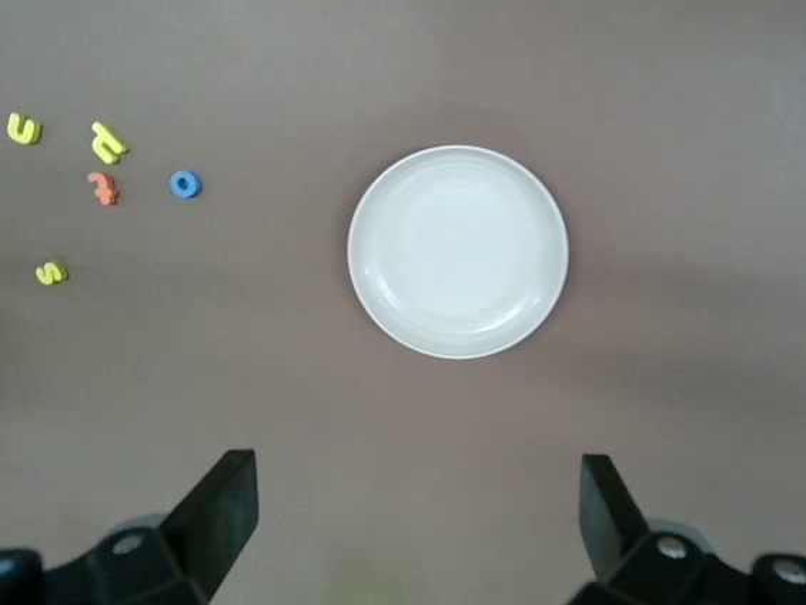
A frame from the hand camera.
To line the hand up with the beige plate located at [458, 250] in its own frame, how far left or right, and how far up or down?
right: 0.013 m; up: 0.032 m
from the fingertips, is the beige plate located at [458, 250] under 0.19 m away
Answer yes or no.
no
